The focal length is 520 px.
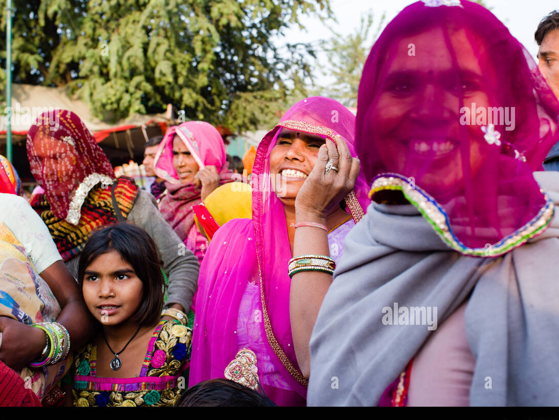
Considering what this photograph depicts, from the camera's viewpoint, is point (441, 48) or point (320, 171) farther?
point (320, 171)

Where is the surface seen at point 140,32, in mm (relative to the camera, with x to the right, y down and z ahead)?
(-3176, -4045, 11735)

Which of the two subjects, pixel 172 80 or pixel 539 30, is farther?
pixel 172 80

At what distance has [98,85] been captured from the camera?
39.9 feet

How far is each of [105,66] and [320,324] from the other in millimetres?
12843

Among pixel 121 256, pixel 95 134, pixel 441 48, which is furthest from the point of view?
pixel 95 134

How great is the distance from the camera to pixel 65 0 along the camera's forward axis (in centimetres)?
1232

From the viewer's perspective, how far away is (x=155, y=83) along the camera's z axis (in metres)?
12.6

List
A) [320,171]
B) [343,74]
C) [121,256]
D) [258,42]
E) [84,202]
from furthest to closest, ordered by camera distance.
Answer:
1. [343,74]
2. [258,42]
3. [84,202]
4. [121,256]
5. [320,171]

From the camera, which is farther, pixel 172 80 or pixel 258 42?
pixel 258 42

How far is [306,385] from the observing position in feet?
6.05

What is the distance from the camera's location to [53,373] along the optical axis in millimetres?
2032

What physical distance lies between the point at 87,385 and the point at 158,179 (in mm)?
3291

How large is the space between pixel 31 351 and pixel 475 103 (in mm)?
1622

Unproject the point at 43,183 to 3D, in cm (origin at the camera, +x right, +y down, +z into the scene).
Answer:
(-137, -16, 296)

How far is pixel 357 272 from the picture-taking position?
124 cm

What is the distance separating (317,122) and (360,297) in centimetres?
100

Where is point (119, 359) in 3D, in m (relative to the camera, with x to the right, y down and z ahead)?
(-0.73, 0.68, 2.35)

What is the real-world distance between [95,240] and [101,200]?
55 cm

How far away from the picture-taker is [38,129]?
303cm

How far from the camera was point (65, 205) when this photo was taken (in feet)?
9.67

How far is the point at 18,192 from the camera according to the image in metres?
4.77

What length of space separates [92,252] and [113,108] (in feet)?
35.0
